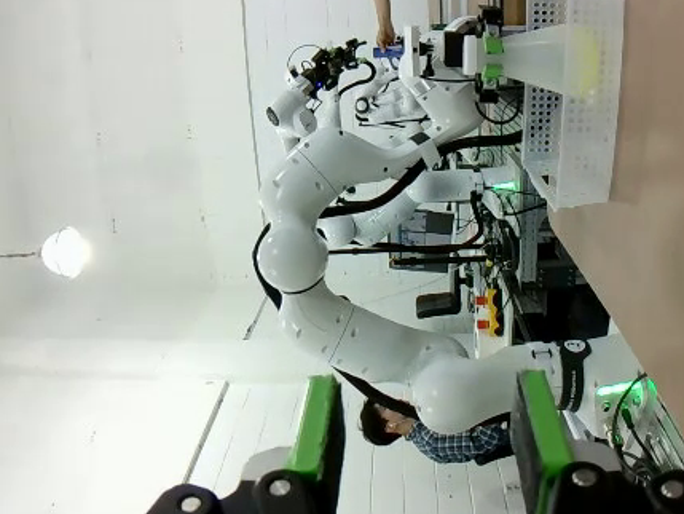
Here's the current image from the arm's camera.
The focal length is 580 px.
(1) Tell me the distance from the camera to pixel (193,422). I need it in metres. Use a full sentence.
Solution: Seen from the camera, pixel (193,422) lies at a depth of 3.27m.
(2) Work out how far pixel (660,29) is from pixel (539,110). I need it in metres. Tell me briefly.
Solution: Straight-line distance, pixel (660,29) to pixel (539,110): 0.32m.
(3) Between pixel (515,233) and pixel (182,415), how much farther out is the latter (metres)? Use a full sentence.
Solution: The depth offset of pixel (182,415) relative to pixel (515,233) is 1.30m.
(4) Next, the distance between pixel (204,110) and pixel (182,415). I need it in metres. Use a full sentence.
Solution: Between pixel (204,110) and pixel (182,415), the distance is 2.18m.
(5) Work out which of pixel (656,372) and pixel (204,110) is closer to the camera. Use a full sentence.
Solution: In the depth comparison of pixel (656,372) and pixel (204,110), the closer one is pixel (656,372).
